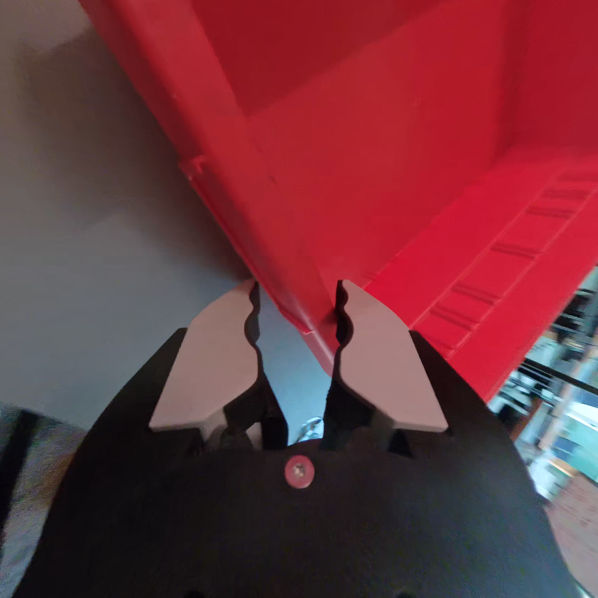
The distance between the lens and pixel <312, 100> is 126 mm.
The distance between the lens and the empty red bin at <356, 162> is 154 mm.
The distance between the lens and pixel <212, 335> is 89 mm.
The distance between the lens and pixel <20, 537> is 854 mm.
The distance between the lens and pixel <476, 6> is 164 mm.
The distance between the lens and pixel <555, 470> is 3337 mm.
